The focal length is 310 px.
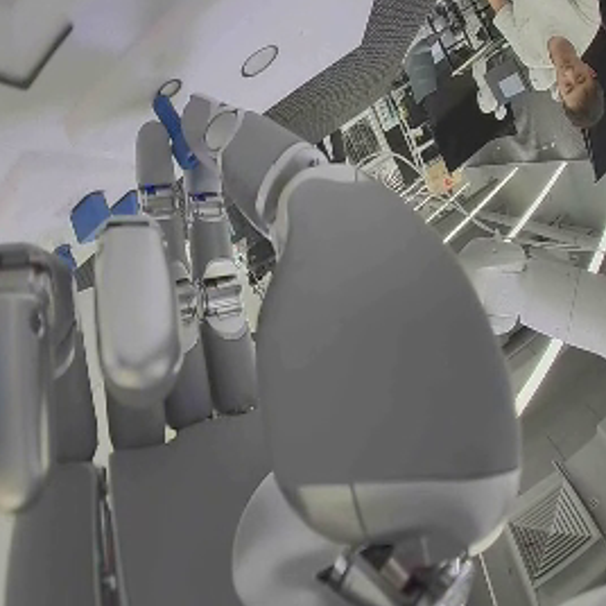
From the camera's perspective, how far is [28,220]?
0.386 feet

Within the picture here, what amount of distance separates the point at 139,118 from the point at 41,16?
3.42 inches

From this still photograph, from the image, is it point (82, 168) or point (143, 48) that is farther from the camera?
point (82, 168)

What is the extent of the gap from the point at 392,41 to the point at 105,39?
28.4 centimetres

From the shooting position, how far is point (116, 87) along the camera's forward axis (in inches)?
3.32

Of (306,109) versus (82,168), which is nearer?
(82,168)

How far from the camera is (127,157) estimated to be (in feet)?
0.445

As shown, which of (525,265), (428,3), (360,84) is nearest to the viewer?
(428,3)

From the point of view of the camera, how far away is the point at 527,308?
0.425 metres

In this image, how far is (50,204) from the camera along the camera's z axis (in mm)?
121

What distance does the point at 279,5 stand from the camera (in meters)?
0.103

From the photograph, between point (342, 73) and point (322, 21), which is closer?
point (322, 21)

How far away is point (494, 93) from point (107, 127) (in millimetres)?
2875

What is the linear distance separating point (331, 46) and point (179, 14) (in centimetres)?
14.2

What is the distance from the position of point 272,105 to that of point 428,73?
1930mm

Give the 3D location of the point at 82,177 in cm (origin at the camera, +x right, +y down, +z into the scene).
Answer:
(-11.1, -4.7, 12.2)

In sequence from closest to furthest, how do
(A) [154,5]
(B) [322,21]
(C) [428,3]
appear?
(A) [154,5]
(B) [322,21]
(C) [428,3]

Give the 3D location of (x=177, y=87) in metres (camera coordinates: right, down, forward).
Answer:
(-0.053, -0.073, 0.109)

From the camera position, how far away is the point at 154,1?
2.41 inches

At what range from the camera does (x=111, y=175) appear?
0.141 metres

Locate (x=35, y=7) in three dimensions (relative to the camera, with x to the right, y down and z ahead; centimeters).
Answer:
(-4.8, -4.1, 2.9)

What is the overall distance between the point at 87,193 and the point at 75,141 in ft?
0.164

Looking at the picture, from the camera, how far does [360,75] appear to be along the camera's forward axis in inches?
11.74
